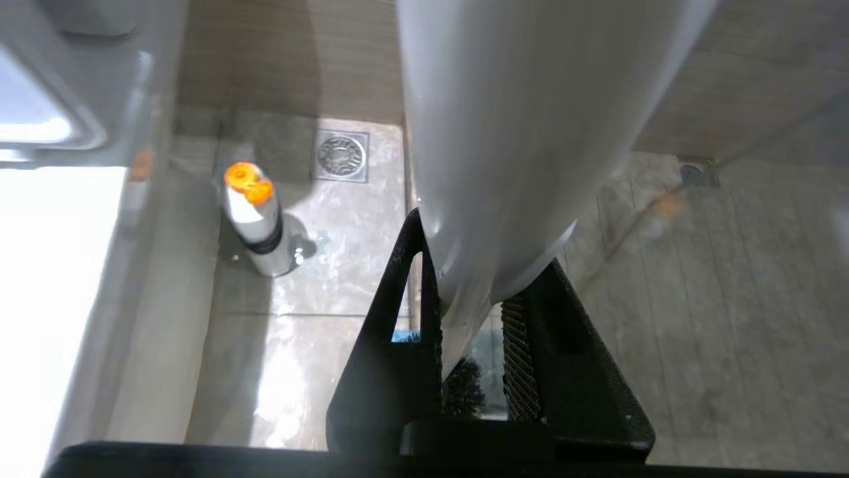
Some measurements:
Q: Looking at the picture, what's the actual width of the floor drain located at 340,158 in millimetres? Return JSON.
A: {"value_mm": 95}
